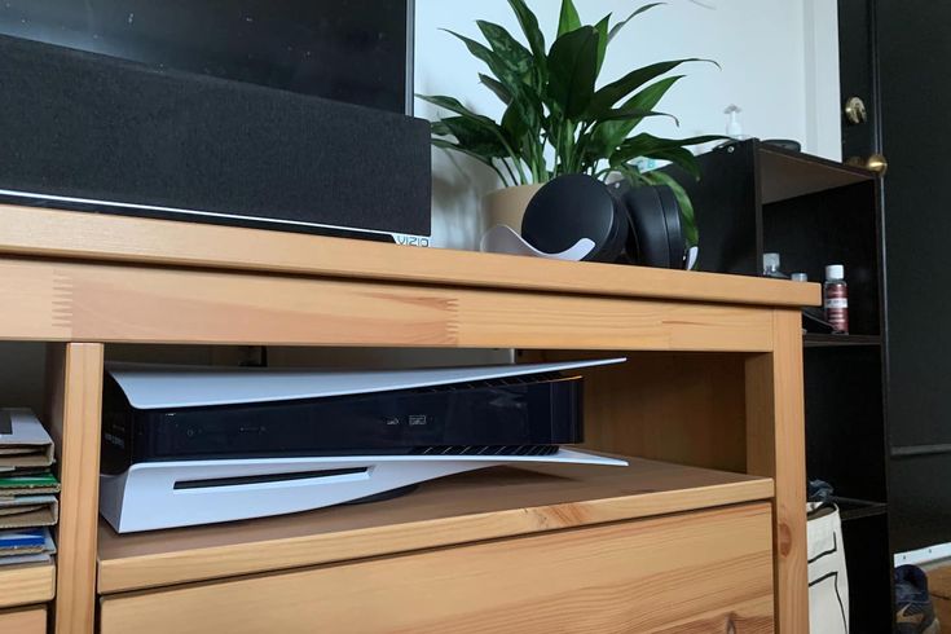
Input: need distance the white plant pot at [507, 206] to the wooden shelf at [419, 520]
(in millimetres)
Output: 435
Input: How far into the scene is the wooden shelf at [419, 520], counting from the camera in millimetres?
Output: 754
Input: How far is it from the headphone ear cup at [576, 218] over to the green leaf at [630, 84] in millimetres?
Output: 201
